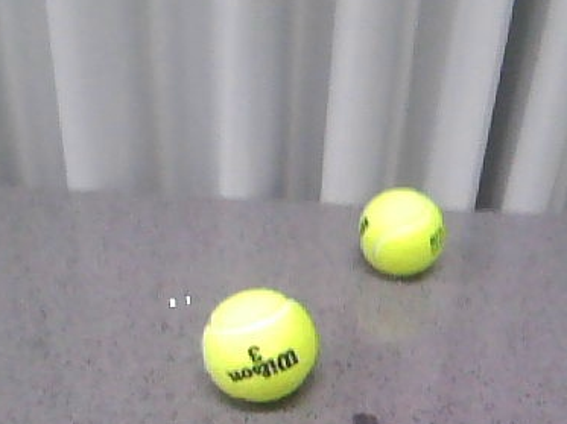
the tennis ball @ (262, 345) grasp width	67 mm
